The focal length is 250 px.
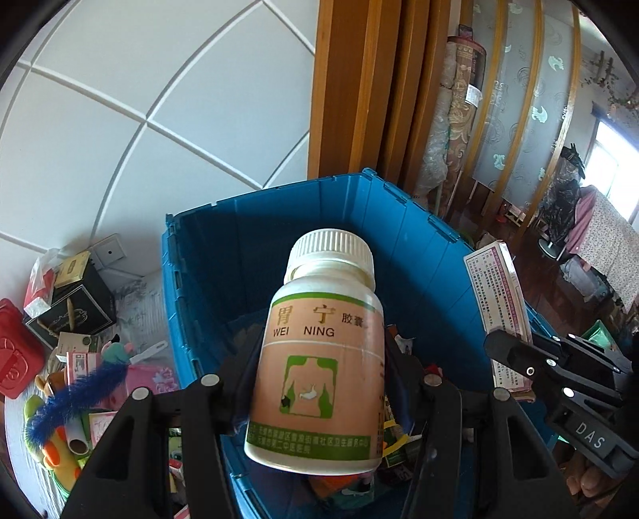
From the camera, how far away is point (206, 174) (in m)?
0.582

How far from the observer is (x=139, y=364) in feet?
1.188

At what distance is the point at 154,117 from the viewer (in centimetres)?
39.1

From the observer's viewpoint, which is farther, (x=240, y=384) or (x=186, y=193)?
(x=186, y=193)

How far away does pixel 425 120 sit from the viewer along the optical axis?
0.723 meters

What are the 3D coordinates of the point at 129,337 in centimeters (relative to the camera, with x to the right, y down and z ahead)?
(-49.5, 17.4, 48.1)

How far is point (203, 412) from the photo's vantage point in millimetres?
59

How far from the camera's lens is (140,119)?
371 mm

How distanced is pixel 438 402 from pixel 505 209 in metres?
3.559

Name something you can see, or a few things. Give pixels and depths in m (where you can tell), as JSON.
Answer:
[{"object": "white panelled wall", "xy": [159, 100], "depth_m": 0.371}, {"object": "blue fuzzy stick", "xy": [76, 395]}, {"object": "white-capped medicine bottle", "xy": [319, 351], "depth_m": 0.077}, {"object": "black box", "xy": [76, 307]}, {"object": "red case", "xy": [16, 355]}, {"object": "open blue crate", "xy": [403, 223], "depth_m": 0.428}]

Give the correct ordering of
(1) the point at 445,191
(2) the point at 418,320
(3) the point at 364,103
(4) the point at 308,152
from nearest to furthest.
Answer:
(2) the point at 418,320, (3) the point at 364,103, (4) the point at 308,152, (1) the point at 445,191

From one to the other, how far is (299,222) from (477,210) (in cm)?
272.3

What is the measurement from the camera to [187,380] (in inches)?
7.30

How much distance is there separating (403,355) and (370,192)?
0.442 m

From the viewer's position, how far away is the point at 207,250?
0.415 m

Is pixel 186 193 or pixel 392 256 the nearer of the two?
pixel 392 256

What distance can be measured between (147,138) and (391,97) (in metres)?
0.706

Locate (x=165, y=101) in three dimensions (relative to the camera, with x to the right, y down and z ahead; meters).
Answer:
(-0.357, -0.394, 0.383)
